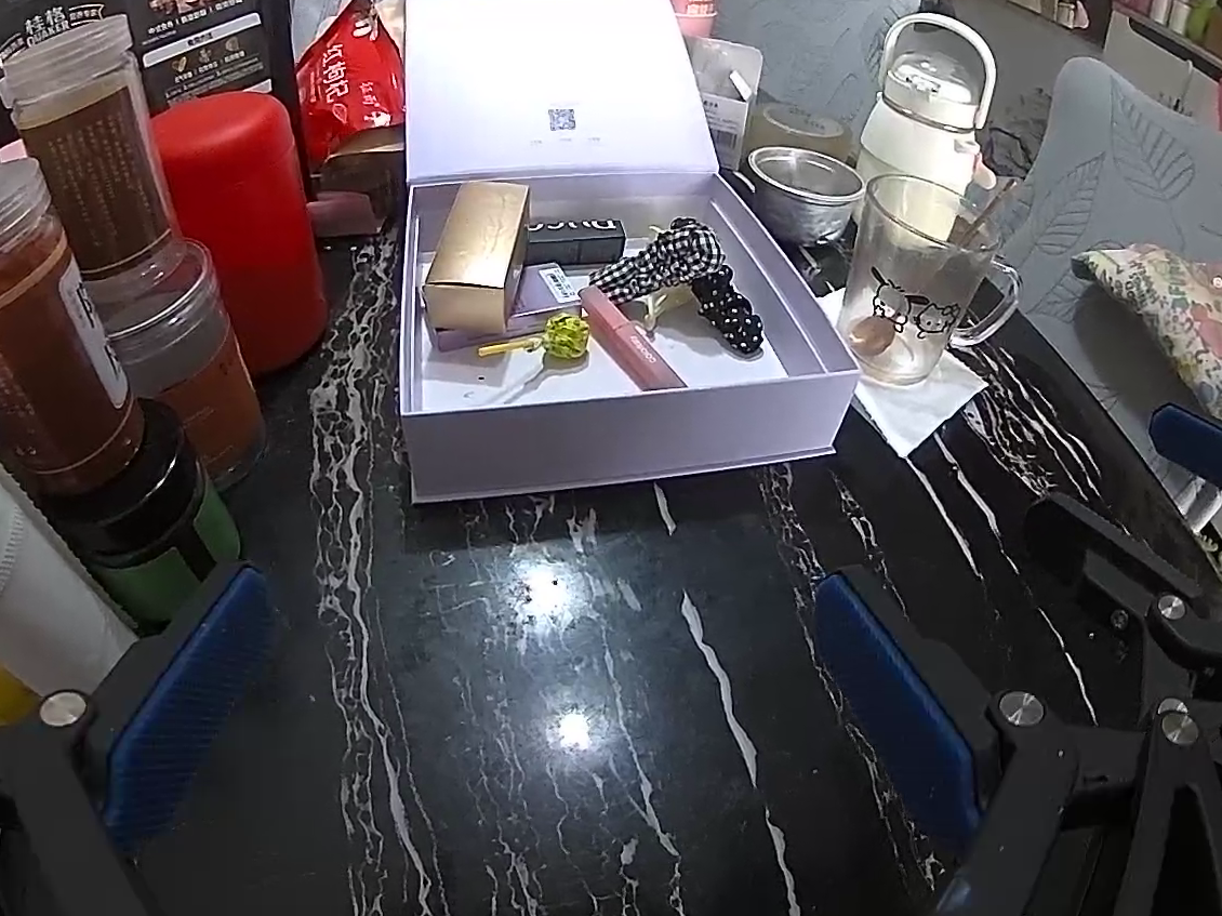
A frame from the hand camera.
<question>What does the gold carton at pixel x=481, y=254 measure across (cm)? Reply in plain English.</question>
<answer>It's about 5.0 cm across.</answer>
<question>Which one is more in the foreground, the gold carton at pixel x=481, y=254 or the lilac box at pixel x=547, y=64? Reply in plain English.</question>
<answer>The gold carton is closer to the camera.</answer>
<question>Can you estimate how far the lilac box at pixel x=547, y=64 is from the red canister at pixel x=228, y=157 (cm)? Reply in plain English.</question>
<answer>About 27.0 cm apart.</answer>
